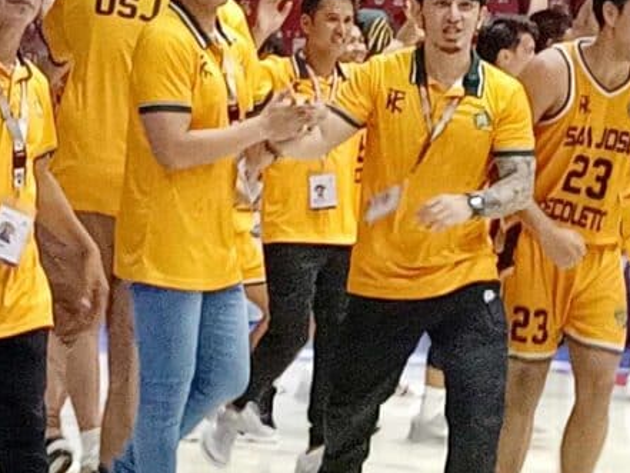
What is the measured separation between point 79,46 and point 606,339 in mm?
1875

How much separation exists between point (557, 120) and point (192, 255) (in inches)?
52.9

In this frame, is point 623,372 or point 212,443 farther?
point 623,372

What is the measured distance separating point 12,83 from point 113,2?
1476mm

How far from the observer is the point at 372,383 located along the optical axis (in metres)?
6.03

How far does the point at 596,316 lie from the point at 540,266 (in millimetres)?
223

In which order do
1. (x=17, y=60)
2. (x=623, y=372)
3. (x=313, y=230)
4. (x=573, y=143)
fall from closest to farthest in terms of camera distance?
(x=17, y=60)
(x=573, y=143)
(x=313, y=230)
(x=623, y=372)

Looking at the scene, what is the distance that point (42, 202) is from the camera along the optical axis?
5.33 m

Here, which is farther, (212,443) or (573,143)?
(212,443)

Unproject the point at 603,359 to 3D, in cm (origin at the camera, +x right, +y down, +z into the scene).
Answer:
(86, 36, 624)

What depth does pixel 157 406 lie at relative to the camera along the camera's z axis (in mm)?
5670

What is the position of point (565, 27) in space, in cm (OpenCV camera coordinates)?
(106, -88, 889)

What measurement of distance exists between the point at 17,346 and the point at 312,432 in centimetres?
279

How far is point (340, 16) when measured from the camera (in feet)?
25.3

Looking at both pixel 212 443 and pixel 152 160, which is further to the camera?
pixel 212 443

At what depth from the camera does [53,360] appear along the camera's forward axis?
7128mm

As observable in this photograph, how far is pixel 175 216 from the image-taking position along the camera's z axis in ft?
18.3

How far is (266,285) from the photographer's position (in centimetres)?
807

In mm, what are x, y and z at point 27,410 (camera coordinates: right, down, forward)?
(-679, 412, 4989)

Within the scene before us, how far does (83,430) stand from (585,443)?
1672 mm

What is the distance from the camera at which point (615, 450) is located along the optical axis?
351 inches

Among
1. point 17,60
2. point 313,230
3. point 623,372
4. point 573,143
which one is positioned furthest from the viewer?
point 623,372

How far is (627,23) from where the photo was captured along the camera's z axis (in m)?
6.22
